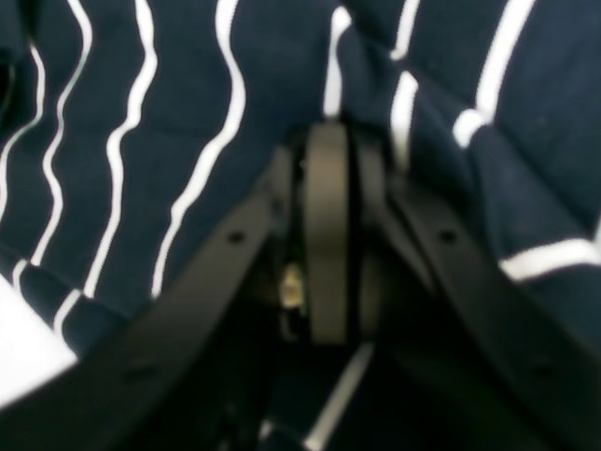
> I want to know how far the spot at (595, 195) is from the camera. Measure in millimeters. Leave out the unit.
91
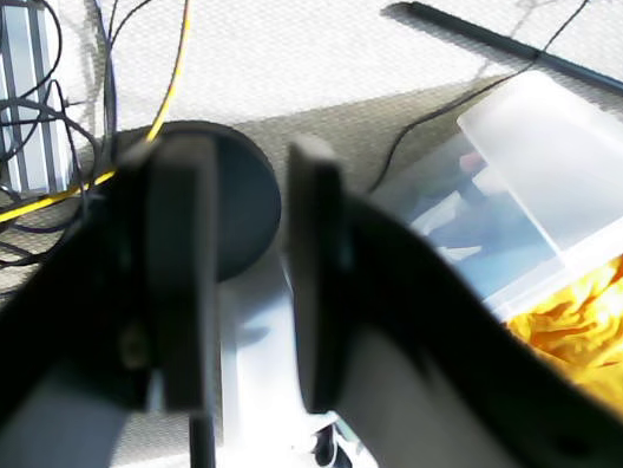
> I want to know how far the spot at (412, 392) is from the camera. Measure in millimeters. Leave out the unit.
75
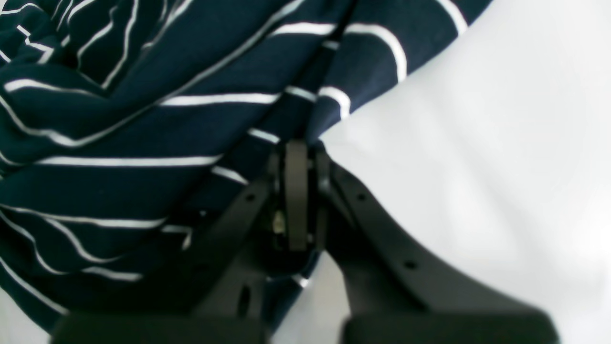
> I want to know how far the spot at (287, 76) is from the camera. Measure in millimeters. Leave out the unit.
109
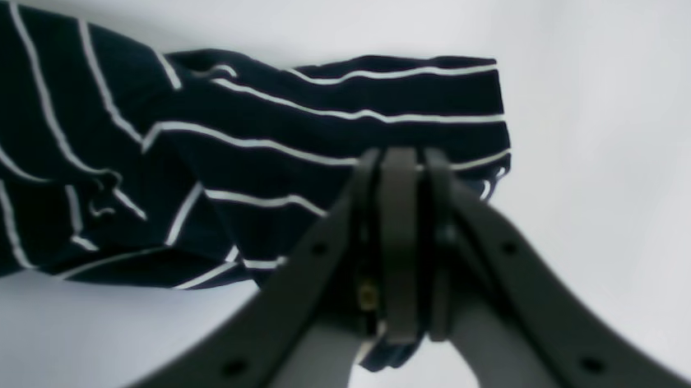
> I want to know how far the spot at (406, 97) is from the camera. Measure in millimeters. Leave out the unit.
257
